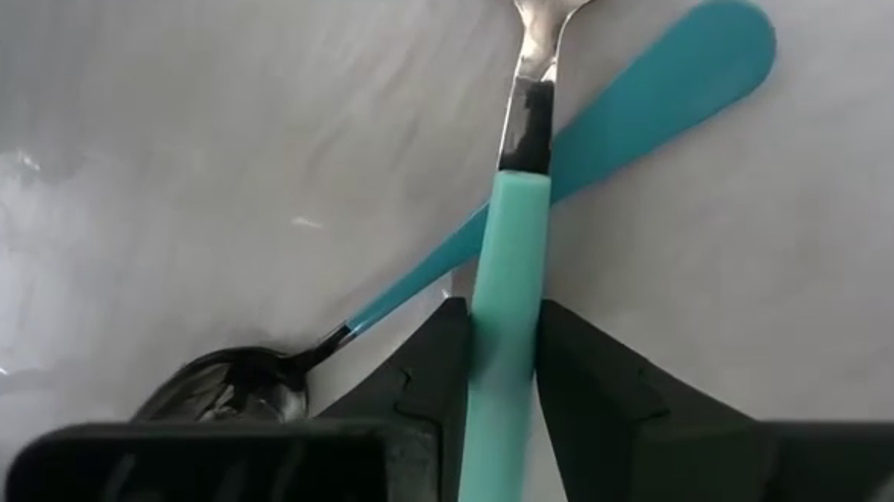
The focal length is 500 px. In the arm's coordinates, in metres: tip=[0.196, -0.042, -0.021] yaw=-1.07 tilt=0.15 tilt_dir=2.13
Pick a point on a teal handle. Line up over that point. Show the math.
Teal handle: pixel (507, 312)
Going straight down, the gripper lands at: (503, 318)
Error right in the image: about 0.002 m
Error up in the image: about 0.010 m
Image right, in the arm's axes = (cos(yaw), sin(yaw)) = (cos(-1.07), sin(-1.07)) = (0.480, -0.877)
Image up, in the arm's axes = (-sin(yaw), cos(yaw)) = (0.877, 0.480)
Move = error right * image right + error up * image up = 0.002 * (0.480, -0.877) + 0.010 * (0.877, 0.480) = (0.010, 0.003) m
Goal = tip + move = (0.196, -0.042) + (0.010, 0.003) = (0.206, -0.039) m
Distance to move = sqrt(0.010^2 + 0.003^2) = 0.010 m
Lined up already (within 0.02 m)? 0.010 < 0.02, so yes
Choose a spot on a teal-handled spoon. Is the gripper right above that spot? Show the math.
Teal-handled spoon: pixel (514, 244)
Going straight down, the gripper lands at: (503, 318)
Error right in the image: about 0.002 m
Error up in the image: about 0.023 m
Image right, in the arm's axes = (cos(yaw), sin(yaw)) = (cos(-1.07), sin(-1.07)) = (0.480, -0.877)
Image up, in the arm's axes = (-sin(yaw), cos(yaw)) = (0.877, 0.480)
Move = error right * image right + error up * image up = 0.002 * (0.480, -0.877) + 0.023 * (0.877, 0.480) = (0.021, 0.009) m
Goal = tip + move = (0.196, -0.042) + (0.021, 0.009) = (0.217, -0.033) m
Distance to move = sqrt(0.021^2 + 0.009^2) = 0.023 m
Lined up (within 0.02 m)? 0.023 >= 0.02, so no
